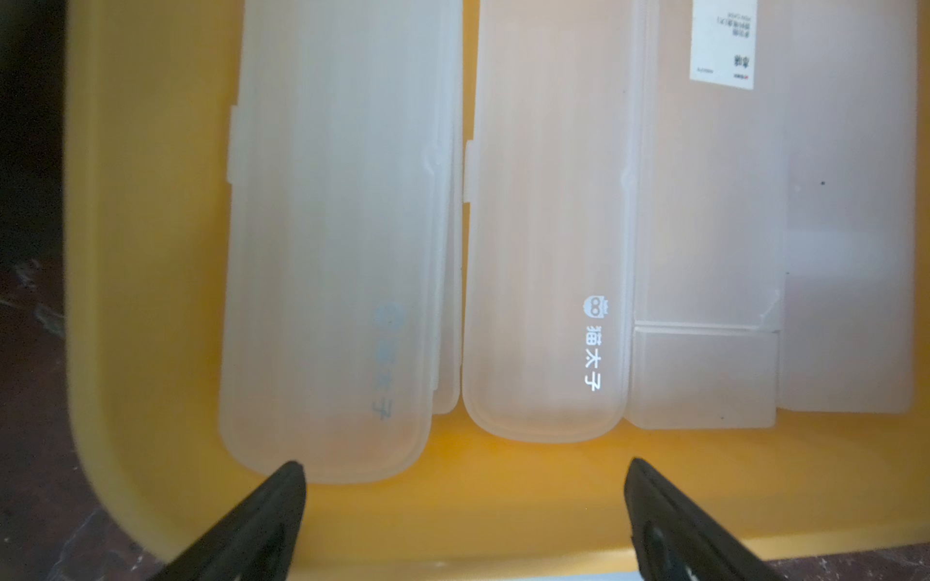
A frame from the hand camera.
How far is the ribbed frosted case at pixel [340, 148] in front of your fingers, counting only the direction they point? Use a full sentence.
Counting only the direction the gripper points, the ribbed frosted case at pixel [340, 148] is ahead of the jaw tips by 0.062 metres.
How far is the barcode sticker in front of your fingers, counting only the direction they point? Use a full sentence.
Counting only the direction the gripper points, the barcode sticker is ahead of the jaw tips by 0.119 metres.
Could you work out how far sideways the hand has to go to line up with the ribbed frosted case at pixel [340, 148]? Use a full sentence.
Compared with the fingertips, the ribbed frosted case at pixel [340, 148] sits off to the side by 0.044 metres to the left.
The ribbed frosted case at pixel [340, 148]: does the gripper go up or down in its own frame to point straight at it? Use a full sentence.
In gripper coordinates, the vertical direction toward the ribbed frosted case at pixel [340, 148] is up.
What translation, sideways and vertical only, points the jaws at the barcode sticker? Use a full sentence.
The lateral and vertical move bringing the gripper in line with the barcode sticker is 0.118 metres to the right and 0.121 metres up.
